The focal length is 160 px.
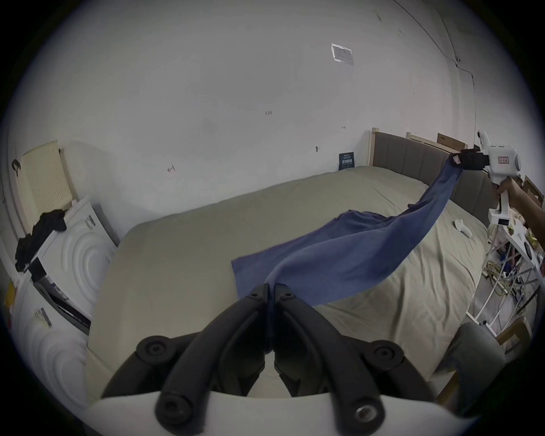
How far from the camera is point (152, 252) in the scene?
579mm

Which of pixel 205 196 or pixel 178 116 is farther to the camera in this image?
pixel 205 196

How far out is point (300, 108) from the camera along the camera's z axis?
34.52 inches

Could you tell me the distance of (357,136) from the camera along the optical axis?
112.3cm

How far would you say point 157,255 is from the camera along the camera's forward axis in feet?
1.850

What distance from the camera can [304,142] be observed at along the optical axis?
1011mm

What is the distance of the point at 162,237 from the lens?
2.206 ft

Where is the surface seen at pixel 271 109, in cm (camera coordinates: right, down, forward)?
(-1.0, -66.2, 83.0)

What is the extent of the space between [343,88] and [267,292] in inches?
54.72

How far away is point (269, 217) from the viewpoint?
2.346 ft

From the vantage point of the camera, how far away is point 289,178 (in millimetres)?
1107

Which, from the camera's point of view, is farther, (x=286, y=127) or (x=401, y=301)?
(x=286, y=127)

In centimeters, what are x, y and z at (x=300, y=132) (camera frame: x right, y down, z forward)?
(18.2, -57.2, 96.9)

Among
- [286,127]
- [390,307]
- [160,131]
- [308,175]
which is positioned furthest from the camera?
[308,175]

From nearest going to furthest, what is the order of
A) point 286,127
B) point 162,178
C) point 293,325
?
point 293,325
point 162,178
point 286,127

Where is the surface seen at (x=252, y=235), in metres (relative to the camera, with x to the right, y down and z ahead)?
(-0.079, 0.066, 0.626)

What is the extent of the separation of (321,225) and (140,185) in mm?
1048

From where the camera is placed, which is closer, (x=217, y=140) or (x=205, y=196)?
(x=217, y=140)

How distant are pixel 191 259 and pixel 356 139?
1437 mm

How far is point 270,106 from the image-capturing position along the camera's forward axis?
2.686 feet

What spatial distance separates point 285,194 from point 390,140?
982mm

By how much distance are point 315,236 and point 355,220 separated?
19.6 centimetres

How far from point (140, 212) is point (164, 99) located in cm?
71.9
